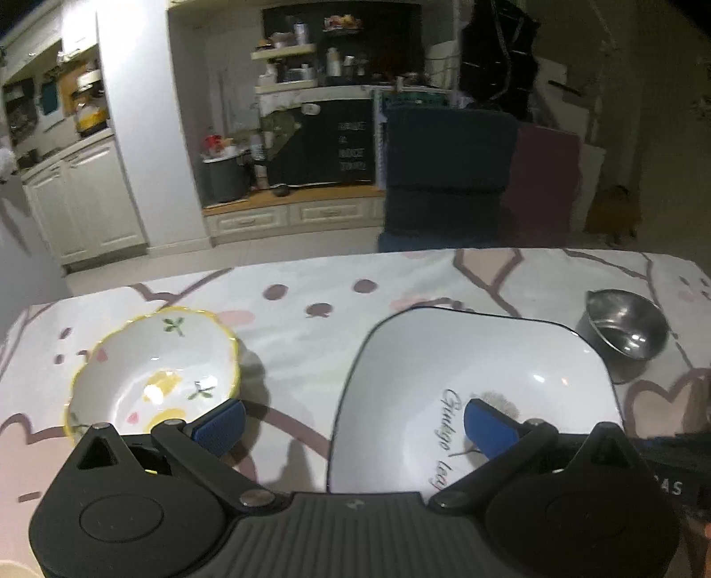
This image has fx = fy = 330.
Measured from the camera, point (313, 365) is 25.4 cm away.
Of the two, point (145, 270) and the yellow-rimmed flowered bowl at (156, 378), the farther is point (145, 270).
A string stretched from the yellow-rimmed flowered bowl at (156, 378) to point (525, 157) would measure 183.9 cm.
